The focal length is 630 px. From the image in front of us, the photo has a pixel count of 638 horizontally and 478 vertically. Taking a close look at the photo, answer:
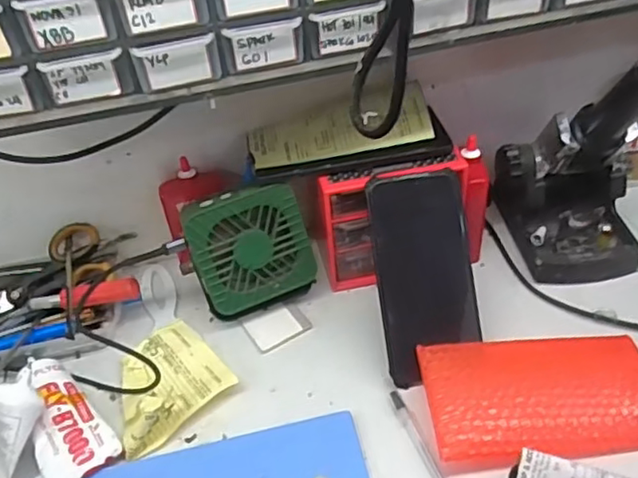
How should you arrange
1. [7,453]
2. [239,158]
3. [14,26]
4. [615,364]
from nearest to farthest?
1. [14,26]
2. [7,453]
3. [615,364]
4. [239,158]

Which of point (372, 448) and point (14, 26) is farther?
point (372, 448)

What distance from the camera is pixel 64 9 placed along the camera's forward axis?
0.36m

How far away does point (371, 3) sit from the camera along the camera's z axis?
1.316ft

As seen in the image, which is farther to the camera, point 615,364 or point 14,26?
point 615,364

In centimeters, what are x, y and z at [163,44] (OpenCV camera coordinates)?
(-9.5, -11.9, 38.2)

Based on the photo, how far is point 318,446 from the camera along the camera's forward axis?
461mm

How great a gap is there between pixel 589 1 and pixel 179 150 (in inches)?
13.96

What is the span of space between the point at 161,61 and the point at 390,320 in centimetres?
26.0

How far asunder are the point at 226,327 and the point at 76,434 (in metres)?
0.15

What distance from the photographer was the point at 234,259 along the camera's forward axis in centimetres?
52.8

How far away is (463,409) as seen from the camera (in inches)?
17.80

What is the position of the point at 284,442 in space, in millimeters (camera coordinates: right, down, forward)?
(-26, 153, 469)

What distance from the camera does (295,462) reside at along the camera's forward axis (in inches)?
17.80

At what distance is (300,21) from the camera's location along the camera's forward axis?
1.300ft

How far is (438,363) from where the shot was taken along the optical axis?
1.577ft

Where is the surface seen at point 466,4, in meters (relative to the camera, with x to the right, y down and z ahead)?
(0.099, -0.158, 0.420)

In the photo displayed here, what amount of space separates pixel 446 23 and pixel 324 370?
28.3cm

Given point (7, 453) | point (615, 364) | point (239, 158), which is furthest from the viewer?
point (239, 158)

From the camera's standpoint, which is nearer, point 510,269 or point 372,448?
point 372,448

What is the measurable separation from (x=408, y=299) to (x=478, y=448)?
124mm

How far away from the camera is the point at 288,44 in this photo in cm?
40.3

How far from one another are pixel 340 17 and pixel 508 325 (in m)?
0.28
